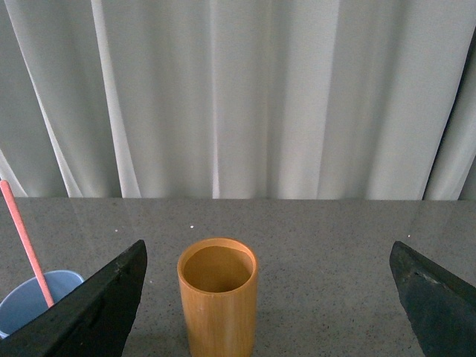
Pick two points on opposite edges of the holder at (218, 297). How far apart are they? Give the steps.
True span ≈ 7.6 cm
Edges: (181, 297), (256, 297)
Span in pixels = 256 - 181 = 75 px
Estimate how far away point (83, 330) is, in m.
0.066
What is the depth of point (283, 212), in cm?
59.9
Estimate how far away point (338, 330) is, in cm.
37.3
